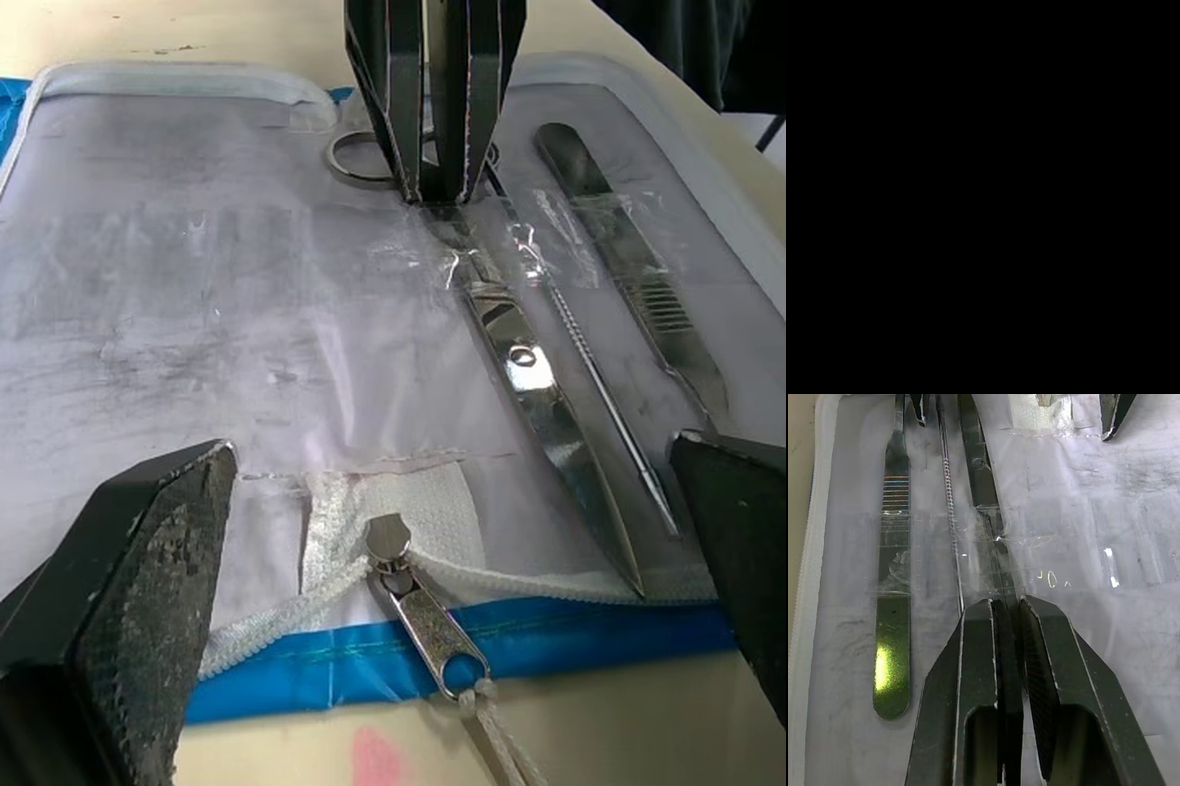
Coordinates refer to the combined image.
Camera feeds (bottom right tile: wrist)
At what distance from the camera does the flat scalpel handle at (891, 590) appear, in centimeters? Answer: 10.7 cm
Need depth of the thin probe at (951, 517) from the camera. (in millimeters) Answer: 114 mm
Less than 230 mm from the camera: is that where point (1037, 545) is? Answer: yes
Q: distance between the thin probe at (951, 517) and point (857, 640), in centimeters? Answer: 5.3 cm
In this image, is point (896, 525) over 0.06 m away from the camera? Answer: yes
